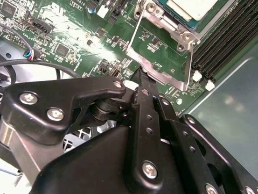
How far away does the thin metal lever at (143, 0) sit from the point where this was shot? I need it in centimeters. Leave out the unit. 16.4
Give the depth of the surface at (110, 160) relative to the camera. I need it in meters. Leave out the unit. 0.067
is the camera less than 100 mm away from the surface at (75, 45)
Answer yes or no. No.
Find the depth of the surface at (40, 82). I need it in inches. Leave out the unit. 3.2
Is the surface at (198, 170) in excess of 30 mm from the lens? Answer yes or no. Yes.
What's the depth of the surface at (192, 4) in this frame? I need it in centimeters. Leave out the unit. 16.2
